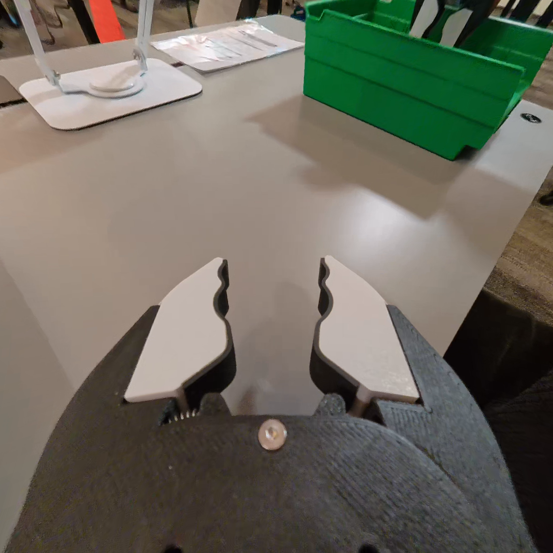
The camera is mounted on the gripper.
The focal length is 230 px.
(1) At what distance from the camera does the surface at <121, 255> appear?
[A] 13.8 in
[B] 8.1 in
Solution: [B] 8.1 in
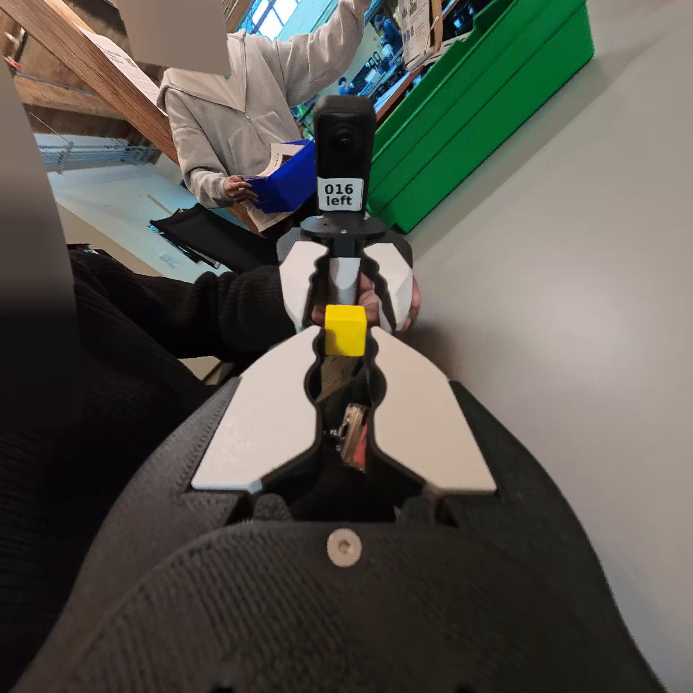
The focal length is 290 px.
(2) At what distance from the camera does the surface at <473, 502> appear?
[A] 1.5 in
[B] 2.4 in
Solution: [B] 2.4 in
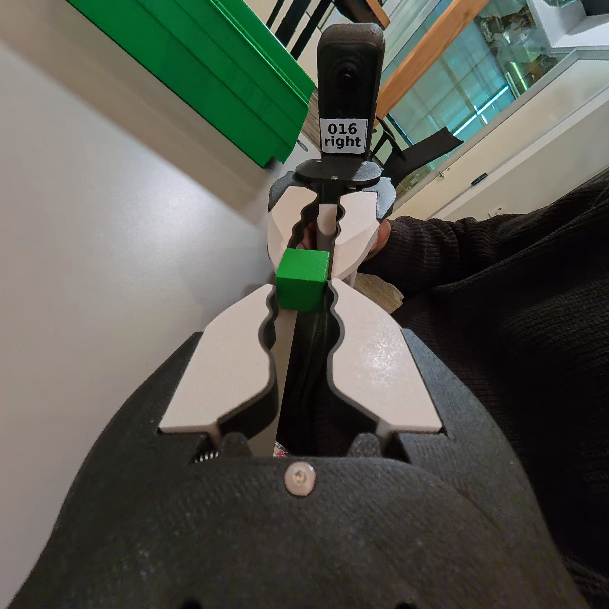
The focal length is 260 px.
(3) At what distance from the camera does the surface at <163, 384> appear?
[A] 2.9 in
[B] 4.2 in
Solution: [A] 2.9 in
